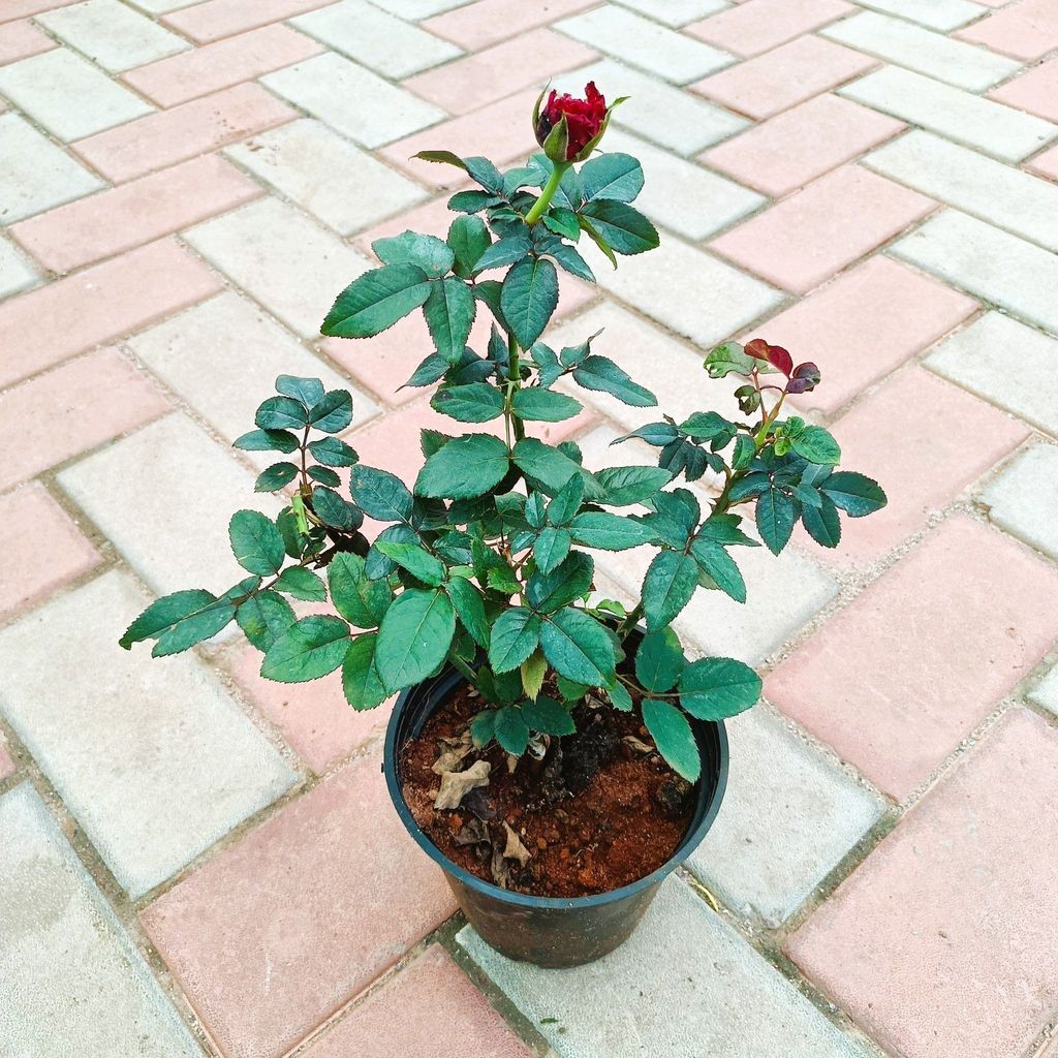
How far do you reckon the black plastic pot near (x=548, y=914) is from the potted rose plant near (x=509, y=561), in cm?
16.5 cm
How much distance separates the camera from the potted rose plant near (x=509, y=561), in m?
It's 0.636 m away.
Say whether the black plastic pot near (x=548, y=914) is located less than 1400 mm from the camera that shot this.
yes
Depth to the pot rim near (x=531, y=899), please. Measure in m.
I'd say 0.666 m.
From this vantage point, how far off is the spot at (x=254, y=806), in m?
0.832 m or so.
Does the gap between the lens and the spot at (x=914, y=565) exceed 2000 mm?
no
